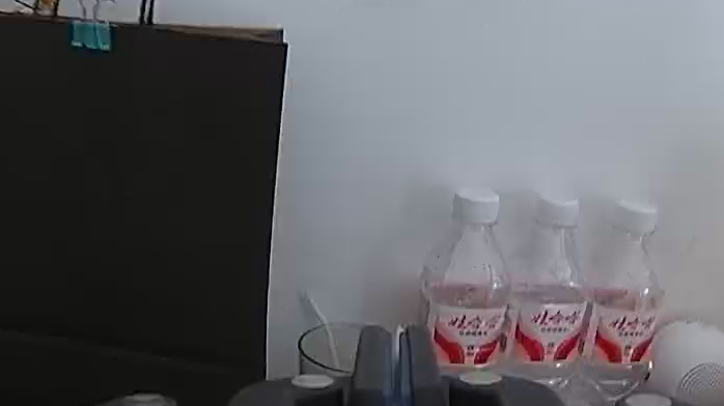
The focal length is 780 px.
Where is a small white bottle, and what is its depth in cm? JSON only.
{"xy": [465, 276], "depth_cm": 54.2}
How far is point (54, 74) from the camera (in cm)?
42.7
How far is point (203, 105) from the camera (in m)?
0.431
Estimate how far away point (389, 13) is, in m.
0.543
